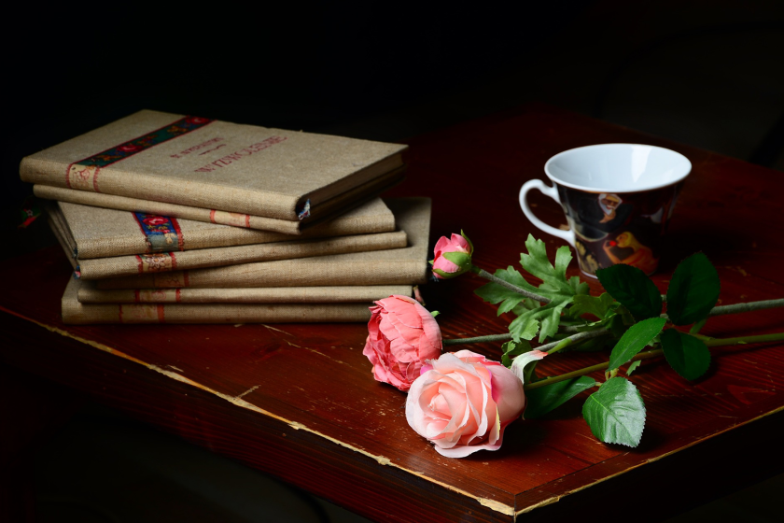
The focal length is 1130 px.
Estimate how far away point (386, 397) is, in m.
0.576
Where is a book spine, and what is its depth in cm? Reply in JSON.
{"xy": [246, 296], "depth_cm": 63.6}
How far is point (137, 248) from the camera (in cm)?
62.4
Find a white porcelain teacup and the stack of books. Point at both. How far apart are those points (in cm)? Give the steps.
White porcelain teacup: at (613, 202), depth ≈ 64.1 cm
Stack of books: at (227, 223), depth ≈ 63.3 cm
Gap in the image plane ≈ 21.9 cm
Depth gap = 64.1 - 63.3 = 0.8 cm
Distance = sqrt(gap in the image plane^2 + depth gap^2) = sqrt(21.9^2 + 0.8^2) = 21.9 cm
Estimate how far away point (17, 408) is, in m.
0.729
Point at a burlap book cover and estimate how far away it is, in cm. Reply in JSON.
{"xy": [213, 163], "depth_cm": 67.3}
